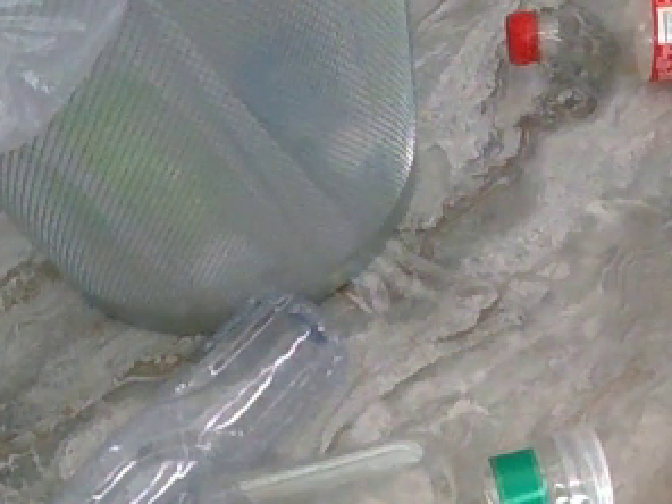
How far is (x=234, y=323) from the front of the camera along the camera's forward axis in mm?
419

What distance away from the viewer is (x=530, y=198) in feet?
1.595

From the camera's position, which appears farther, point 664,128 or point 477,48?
point 477,48

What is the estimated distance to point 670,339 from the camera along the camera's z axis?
41.7cm

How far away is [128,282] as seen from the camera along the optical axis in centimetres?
44.1

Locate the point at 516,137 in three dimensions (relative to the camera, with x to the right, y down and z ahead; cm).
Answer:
(10.6, -6.7, 51.5)

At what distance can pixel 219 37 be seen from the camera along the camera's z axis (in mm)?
322

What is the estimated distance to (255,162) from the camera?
0.381 m

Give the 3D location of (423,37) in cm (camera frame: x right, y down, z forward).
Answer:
(5.7, -13.8, 58.0)

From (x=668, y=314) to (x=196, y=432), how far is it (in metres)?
0.231

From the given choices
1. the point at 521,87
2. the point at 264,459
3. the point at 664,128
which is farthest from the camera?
the point at 521,87

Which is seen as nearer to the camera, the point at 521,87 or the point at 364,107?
the point at 364,107

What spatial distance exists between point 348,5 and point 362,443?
0.197 metres

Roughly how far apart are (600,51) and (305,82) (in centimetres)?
25.8

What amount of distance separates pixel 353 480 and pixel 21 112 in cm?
17.7

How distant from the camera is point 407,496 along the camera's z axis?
1.120 feet

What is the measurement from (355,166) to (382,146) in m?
0.022

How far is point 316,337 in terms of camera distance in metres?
0.414

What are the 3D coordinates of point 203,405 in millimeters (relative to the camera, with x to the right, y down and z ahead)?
(-56, 66, 395)

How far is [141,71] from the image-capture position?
0.320 meters

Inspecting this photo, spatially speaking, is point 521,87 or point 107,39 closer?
point 107,39

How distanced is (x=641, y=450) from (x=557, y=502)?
7.2 cm

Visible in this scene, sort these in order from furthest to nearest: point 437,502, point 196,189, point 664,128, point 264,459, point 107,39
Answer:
point 664,128
point 264,459
point 196,189
point 437,502
point 107,39
